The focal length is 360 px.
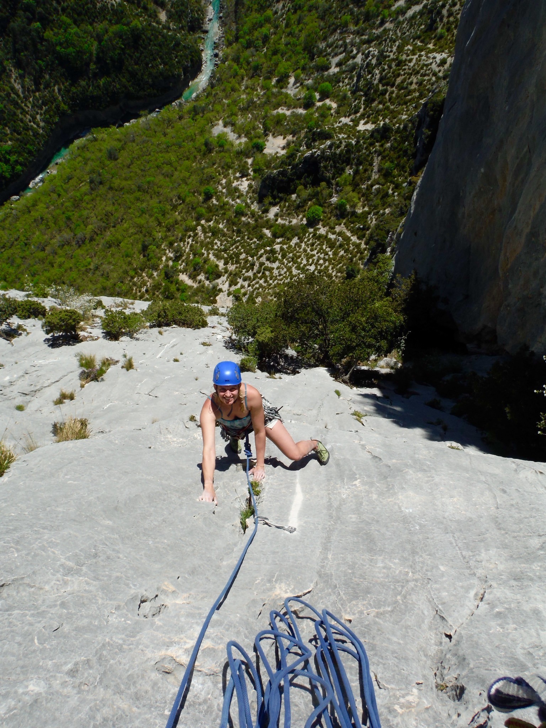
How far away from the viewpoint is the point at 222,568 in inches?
130

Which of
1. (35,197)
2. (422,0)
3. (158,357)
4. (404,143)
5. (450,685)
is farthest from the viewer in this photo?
(35,197)

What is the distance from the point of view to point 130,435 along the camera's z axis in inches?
229

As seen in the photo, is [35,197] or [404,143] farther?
[35,197]

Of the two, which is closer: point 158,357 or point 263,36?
point 158,357

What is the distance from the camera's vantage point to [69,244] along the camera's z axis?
51.6 m

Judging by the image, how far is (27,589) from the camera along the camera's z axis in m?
2.52

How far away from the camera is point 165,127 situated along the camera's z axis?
61.1 meters

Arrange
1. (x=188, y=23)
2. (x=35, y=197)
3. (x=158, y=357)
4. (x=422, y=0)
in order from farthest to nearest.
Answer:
1. (x=188, y=23)
2. (x=35, y=197)
3. (x=422, y=0)
4. (x=158, y=357)

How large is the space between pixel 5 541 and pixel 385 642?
312 cm

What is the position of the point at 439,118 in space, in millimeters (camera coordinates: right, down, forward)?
(14642, -21611, 31344)

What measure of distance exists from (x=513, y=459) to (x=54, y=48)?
325 feet

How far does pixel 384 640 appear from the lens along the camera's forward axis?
263cm

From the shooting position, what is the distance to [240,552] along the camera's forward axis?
355cm

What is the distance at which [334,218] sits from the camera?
1577 inches

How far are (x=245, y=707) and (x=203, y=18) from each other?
103 m

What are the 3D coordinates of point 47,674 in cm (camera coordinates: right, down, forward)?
(-129, 177, 204)

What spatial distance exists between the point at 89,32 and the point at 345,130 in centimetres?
6188

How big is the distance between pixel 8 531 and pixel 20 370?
10279 millimetres

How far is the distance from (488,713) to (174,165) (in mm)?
64656

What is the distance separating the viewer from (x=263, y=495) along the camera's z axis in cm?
443

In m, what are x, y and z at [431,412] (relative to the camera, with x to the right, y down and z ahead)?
(5.15, 1.59, 11.61)

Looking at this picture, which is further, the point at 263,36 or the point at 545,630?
the point at 263,36
